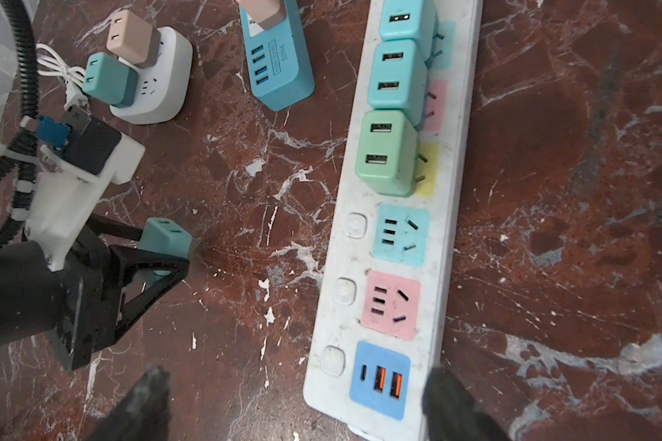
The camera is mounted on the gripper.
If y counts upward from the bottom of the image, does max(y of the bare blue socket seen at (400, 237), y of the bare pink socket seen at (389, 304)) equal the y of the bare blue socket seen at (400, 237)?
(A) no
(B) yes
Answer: B
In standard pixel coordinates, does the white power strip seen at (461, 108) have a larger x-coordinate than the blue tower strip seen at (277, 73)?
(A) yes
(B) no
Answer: A
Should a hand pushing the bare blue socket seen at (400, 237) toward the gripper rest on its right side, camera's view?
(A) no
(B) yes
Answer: B
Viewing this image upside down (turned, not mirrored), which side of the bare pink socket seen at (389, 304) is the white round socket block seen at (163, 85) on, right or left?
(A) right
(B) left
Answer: A
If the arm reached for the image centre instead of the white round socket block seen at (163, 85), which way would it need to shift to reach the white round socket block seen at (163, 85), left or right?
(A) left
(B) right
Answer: A
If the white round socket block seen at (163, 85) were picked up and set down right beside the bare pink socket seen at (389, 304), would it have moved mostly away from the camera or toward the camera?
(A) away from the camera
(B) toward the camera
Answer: B
